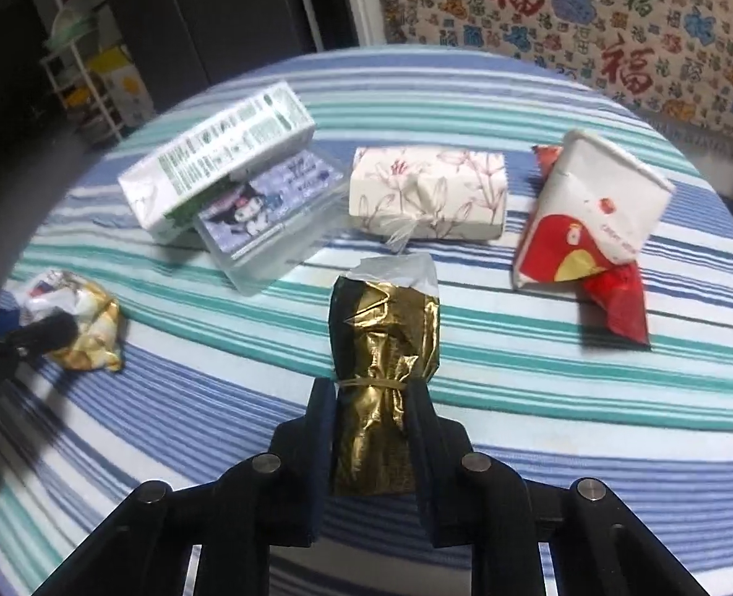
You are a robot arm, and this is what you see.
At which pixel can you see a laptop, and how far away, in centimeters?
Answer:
I can't answer that: there isn't a laptop in the photo.
